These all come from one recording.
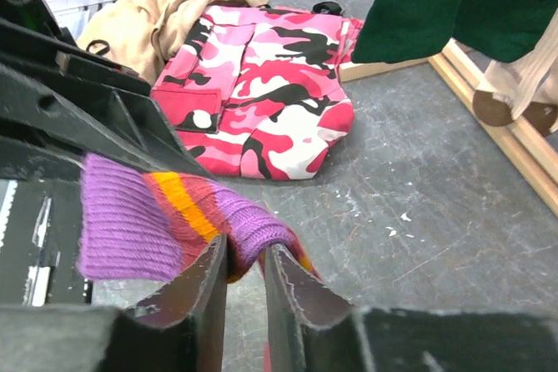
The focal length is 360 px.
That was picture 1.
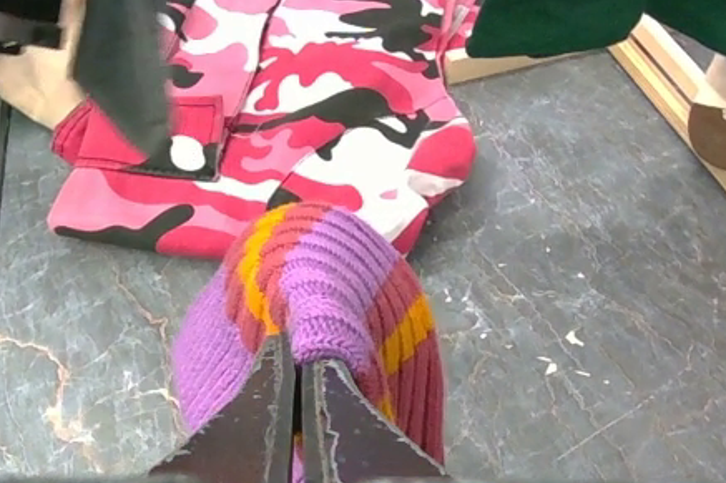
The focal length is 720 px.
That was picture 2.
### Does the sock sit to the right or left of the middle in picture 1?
Left

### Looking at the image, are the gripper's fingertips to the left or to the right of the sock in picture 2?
Left

